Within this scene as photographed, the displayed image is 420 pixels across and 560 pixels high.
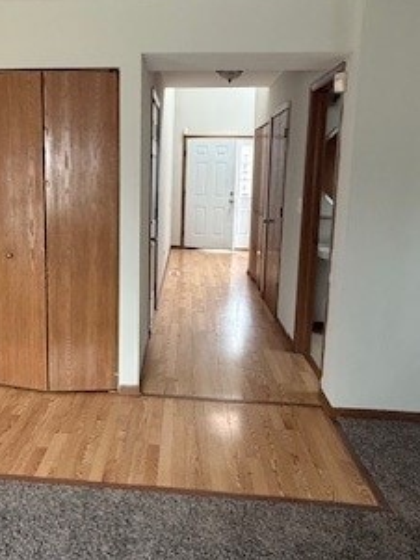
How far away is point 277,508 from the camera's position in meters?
2.31

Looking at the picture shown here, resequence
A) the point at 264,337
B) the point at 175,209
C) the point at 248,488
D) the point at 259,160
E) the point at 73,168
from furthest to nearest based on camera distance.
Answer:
the point at 175,209 → the point at 259,160 → the point at 264,337 → the point at 73,168 → the point at 248,488

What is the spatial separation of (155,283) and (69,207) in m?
2.29

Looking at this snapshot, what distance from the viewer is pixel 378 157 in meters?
2.93

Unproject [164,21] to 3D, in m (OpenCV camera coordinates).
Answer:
(-0.28, -1.52, 2.79)

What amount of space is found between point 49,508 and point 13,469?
366 millimetres

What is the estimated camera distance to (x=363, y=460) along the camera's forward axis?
2.77 meters

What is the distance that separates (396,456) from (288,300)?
6.12ft

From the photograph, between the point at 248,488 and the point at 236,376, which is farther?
the point at 236,376

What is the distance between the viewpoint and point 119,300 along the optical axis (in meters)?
3.19

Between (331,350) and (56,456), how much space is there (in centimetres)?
173

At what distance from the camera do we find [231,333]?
182 inches

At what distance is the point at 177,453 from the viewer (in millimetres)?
2679

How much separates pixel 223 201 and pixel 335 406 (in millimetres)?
5914

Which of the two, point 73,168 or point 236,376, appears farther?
point 236,376

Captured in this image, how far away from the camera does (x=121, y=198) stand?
10.0ft

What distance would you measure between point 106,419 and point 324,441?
1235mm

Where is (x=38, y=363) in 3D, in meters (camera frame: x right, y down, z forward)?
(-1.16, 0.55, 3.20)

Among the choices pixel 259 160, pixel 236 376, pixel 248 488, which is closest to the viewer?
pixel 248 488

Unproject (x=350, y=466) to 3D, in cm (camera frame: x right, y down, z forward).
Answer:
(68, 92, 271)

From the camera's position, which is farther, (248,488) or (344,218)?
(344,218)

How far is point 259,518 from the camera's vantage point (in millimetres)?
2233

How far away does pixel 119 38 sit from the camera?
2799 mm
